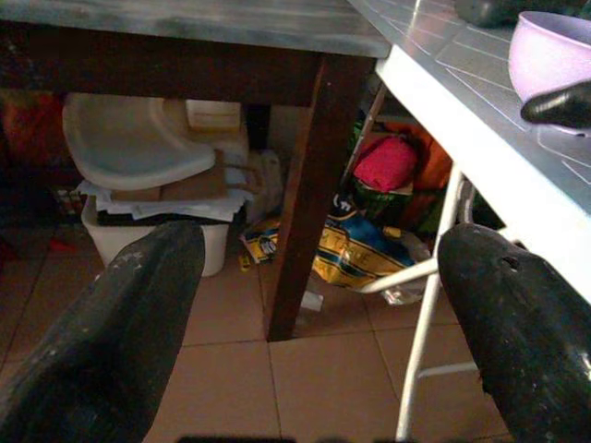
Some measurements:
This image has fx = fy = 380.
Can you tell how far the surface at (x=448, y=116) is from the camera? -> 32.2 cm
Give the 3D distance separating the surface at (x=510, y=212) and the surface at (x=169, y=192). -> 69.1 cm
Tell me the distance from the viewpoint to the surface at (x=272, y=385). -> 80.4 cm
